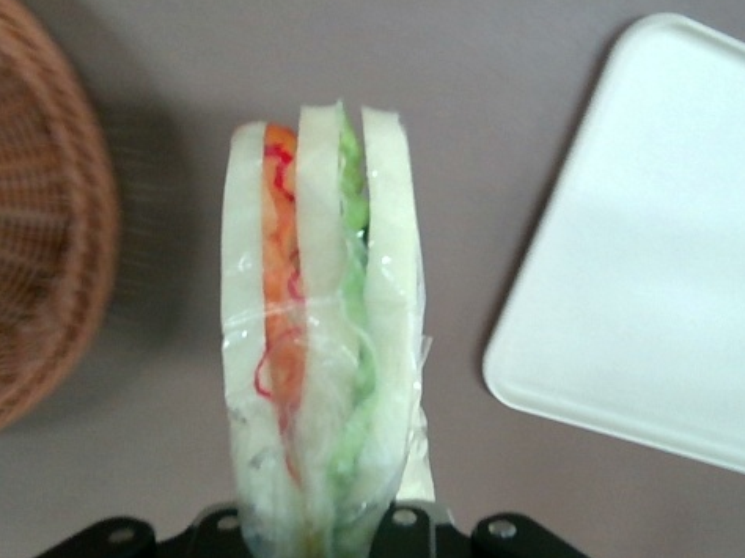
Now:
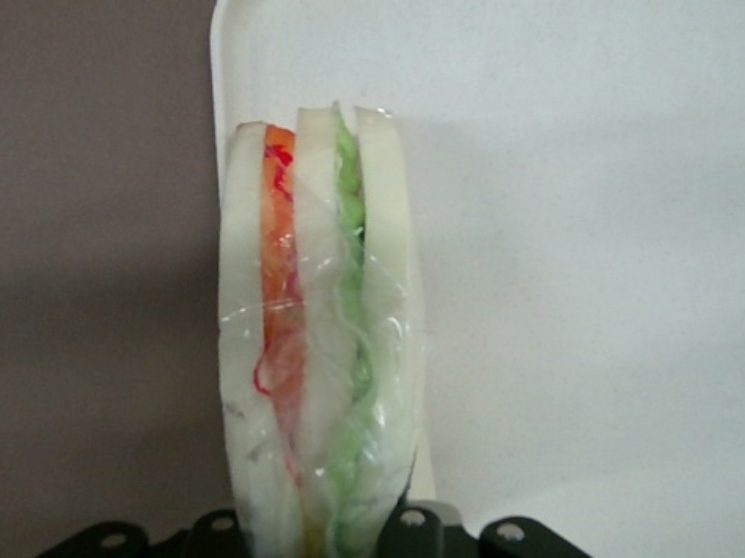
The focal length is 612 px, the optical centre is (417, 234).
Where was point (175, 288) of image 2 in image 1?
[527, 172]
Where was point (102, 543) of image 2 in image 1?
on the gripper
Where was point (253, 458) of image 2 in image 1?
moved
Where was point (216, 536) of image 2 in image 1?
on the gripper
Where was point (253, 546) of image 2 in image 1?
on the gripper
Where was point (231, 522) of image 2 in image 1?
on the gripper
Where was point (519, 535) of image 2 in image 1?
on the gripper
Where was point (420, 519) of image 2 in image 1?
on the gripper
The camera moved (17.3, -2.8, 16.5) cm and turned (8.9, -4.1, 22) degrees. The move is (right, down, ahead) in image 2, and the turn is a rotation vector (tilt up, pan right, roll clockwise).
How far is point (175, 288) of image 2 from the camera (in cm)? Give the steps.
Match in image 1: (527, 172)
Lens distortion: small
Corrected for the turn = (527, 172) rotated by (-8.9, 4.1, -22) degrees = (557, 220)
Disparity in x = 557 − 175 = 382 px
Pixels from centre = 557 − 417 = 140 px
Depth = (focal length × move right − pixels from centre × move ahead) / disparity = (612 × 17.3 − 140 × 16.5) / 382 = (10587.6 − 2310) / 382 = 8277.6 / 382 = 21.7 cm
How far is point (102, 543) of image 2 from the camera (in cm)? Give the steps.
Match in image 1: it moves with the camera, so can't triangulate
Depth ≈ 10.2 cm
